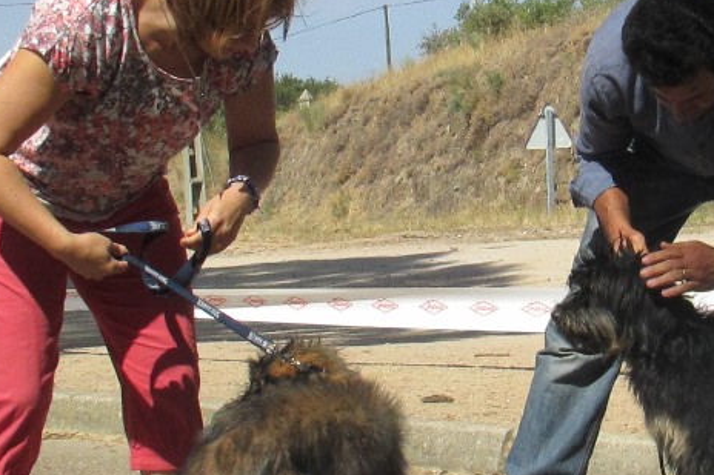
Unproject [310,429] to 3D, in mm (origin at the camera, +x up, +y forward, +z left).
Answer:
(-506, 4109, 123)

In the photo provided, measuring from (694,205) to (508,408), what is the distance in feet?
8.45

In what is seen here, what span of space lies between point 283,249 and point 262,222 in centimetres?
1461

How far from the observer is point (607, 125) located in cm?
522

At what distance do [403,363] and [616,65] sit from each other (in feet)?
16.2

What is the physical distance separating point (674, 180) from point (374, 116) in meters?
38.5

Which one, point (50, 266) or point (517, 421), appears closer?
point (50, 266)

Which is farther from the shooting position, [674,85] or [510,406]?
[510,406]

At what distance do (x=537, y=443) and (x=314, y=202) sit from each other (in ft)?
124

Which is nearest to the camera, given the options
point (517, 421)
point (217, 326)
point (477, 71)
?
point (517, 421)

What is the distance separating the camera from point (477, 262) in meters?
20.2

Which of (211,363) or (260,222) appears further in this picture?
(260,222)

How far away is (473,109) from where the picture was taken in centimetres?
3971

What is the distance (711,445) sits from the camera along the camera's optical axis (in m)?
4.71

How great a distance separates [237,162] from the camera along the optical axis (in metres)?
4.81

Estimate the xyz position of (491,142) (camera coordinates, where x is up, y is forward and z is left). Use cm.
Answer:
(235, 3850, -332)

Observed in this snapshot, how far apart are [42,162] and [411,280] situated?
14.5 metres

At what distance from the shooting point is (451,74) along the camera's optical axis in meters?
41.1

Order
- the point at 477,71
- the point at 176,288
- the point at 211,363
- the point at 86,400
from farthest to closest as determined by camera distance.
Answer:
1. the point at 477,71
2. the point at 211,363
3. the point at 86,400
4. the point at 176,288

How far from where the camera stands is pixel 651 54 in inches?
181

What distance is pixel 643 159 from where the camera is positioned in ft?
17.5

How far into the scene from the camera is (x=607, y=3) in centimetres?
4475

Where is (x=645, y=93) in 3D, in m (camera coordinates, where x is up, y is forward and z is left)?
(0.47, 5.03, -0.93)
